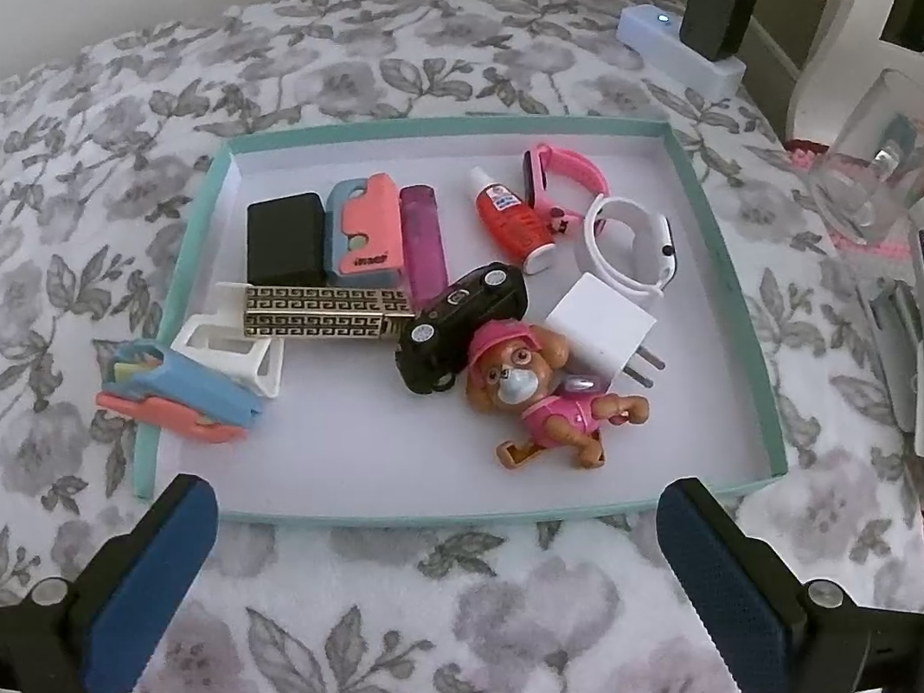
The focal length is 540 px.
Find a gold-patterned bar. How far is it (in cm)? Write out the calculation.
Position in the image: (295, 312)
Edge pixels: (244, 311), (413, 314)
Apparent size = √((413 − 244)² + (314 − 311)²) = 169 px
Physical size ≈ 7.7 cm
Distance from the camera = focal length × physical size / apparent size = 540 × 7.7 / 169 = 24.6 cm
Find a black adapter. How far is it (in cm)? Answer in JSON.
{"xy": [718, 12], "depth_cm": 30.9}
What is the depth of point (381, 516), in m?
0.22
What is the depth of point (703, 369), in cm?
24.4
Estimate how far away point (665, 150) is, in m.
0.31
